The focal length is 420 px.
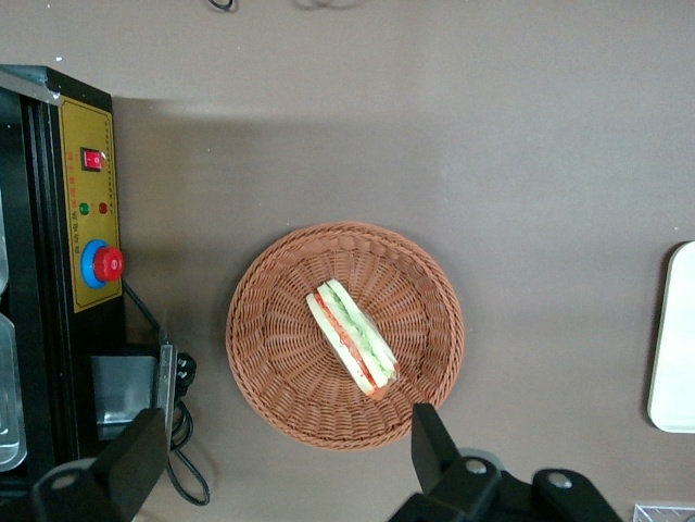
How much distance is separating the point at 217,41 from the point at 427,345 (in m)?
0.467

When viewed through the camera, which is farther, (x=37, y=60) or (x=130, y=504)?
(x=37, y=60)

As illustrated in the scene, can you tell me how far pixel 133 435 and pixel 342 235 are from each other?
39.3 cm

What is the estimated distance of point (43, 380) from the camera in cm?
44.6

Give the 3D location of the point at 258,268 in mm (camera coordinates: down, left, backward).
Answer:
(2, 109, -503)

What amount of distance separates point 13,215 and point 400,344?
1.479ft

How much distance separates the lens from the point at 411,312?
55.0cm

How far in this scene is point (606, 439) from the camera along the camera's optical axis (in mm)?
591

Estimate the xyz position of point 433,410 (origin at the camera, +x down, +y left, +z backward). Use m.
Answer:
(0.048, -0.028, -0.141)

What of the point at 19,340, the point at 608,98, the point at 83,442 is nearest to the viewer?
the point at 19,340

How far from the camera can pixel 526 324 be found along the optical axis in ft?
1.858

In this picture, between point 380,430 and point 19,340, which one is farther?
point 380,430

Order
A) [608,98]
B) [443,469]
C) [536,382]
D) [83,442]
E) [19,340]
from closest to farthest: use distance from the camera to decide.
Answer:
[443,469], [19,340], [83,442], [608,98], [536,382]

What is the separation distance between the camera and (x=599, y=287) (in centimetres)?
55.7

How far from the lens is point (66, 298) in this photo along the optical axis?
0.447 m

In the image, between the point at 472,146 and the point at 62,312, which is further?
the point at 472,146

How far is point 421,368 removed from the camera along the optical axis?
0.560 meters

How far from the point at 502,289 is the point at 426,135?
0.738 ft

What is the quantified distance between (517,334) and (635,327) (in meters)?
0.159

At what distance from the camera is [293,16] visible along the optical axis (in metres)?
0.513

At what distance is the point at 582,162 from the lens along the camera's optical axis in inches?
20.94

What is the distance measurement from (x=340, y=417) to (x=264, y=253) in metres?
0.242

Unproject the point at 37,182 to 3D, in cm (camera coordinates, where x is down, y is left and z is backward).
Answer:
(-8.4, 31.3, -41.8)
